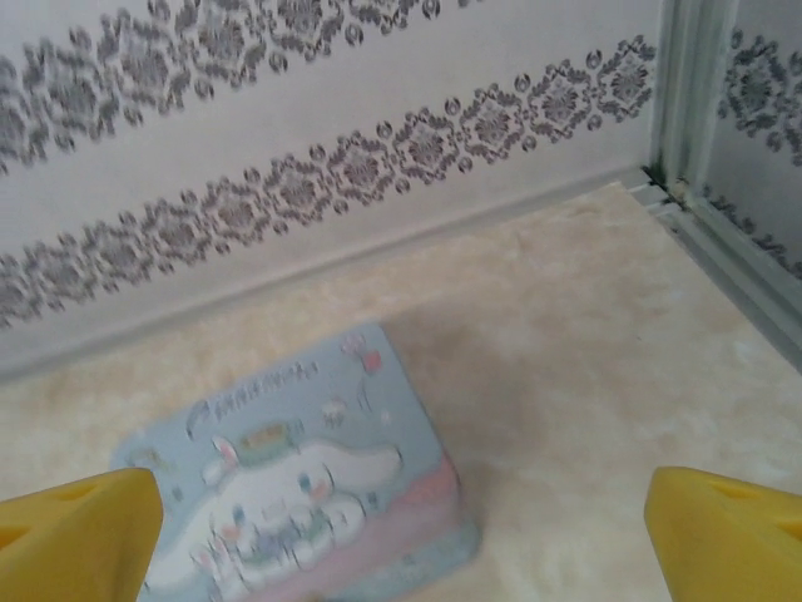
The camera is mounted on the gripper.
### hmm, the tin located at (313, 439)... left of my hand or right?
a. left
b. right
a

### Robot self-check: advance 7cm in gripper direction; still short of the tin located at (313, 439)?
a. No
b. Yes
b

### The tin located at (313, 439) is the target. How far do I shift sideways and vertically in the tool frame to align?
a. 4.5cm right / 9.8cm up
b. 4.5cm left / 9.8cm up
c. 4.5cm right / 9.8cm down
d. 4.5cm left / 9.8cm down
d

